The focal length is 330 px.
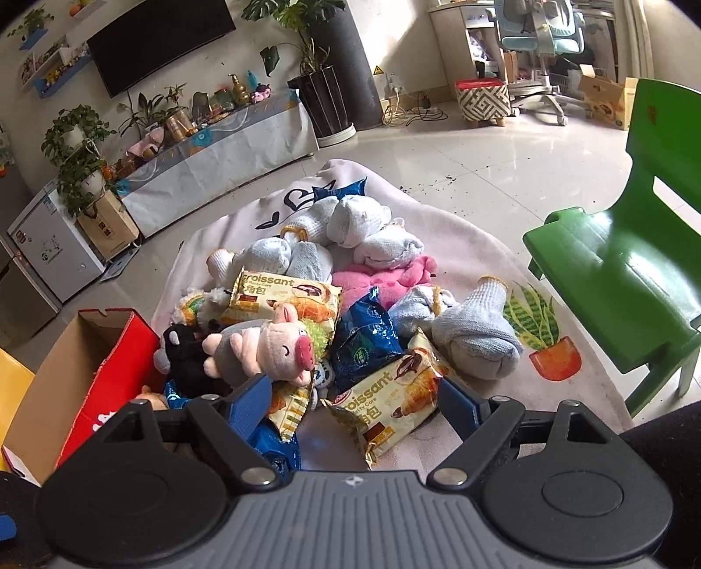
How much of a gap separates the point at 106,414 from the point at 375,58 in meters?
2.180

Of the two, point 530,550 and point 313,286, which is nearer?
point 530,550

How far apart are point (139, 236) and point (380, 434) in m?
2.005

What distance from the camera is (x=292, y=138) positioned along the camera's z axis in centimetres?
157.8

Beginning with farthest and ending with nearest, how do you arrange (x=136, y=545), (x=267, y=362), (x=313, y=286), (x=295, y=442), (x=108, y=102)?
(x=108, y=102) → (x=313, y=286) → (x=295, y=442) → (x=267, y=362) → (x=136, y=545)

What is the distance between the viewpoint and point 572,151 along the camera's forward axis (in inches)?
40.97

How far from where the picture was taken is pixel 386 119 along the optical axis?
175.6 centimetres

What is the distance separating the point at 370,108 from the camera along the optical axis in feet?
5.571

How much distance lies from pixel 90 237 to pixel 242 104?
119.3cm

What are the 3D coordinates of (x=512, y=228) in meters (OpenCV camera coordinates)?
(0.449, -0.215, 0.825)

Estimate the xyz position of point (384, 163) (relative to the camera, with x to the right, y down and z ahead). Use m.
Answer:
(0.140, -0.637, 1.369)

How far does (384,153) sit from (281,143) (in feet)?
1.884

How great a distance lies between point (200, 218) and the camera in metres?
1.594

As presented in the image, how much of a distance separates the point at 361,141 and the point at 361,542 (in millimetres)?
1889

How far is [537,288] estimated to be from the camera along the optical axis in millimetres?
345

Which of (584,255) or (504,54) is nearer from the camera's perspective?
(584,255)

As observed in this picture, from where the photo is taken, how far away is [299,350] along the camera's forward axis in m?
0.266

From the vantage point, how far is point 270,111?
145.5 centimetres

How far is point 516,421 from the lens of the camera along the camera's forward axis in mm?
75

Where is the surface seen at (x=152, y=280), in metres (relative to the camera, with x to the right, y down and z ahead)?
(-0.942, -0.111, 1.320)

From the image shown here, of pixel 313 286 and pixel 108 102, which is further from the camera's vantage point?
pixel 108 102

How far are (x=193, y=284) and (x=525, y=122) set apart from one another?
1693 millimetres

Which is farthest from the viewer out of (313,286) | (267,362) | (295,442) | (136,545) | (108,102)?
(108,102)
